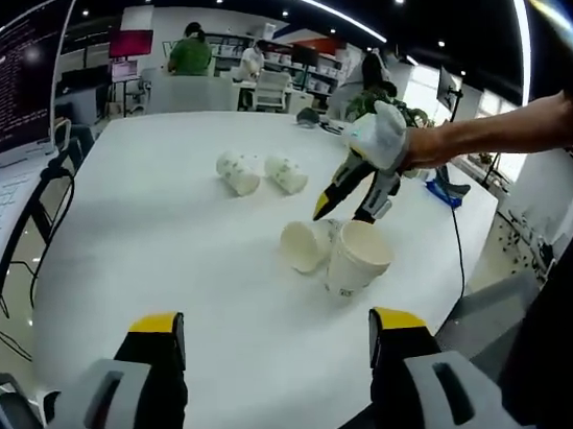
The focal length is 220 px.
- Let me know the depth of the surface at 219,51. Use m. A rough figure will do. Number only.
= 3.59
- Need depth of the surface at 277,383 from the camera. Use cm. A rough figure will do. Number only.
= 19
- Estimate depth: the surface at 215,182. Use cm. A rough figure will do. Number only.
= 47
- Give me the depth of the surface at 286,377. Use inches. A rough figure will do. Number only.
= 8
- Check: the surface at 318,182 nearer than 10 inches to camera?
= no
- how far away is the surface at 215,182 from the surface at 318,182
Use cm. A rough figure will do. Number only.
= 26
